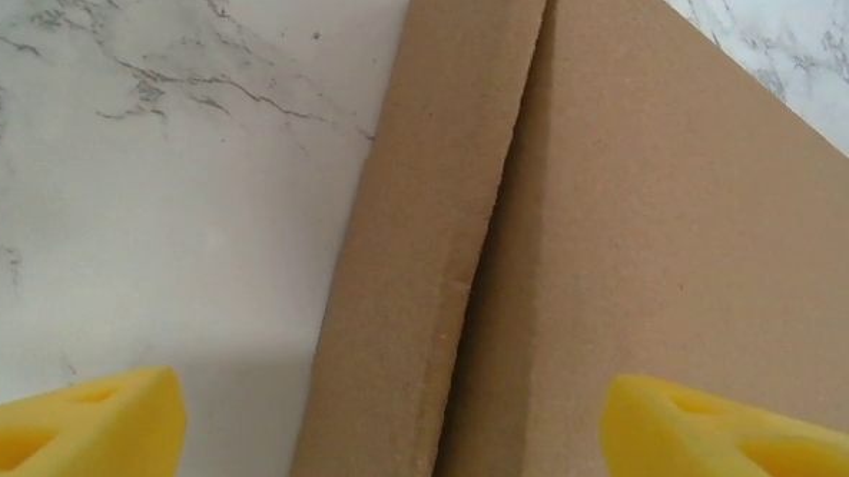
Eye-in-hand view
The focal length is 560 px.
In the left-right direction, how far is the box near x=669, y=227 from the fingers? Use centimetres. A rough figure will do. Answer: For the box near x=669, y=227: 7cm to the right.
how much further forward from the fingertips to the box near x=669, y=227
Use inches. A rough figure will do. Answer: Around 2in to go.
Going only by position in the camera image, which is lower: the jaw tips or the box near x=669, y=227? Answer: The jaw tips are lower in the camera image.
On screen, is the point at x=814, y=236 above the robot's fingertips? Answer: Yes.
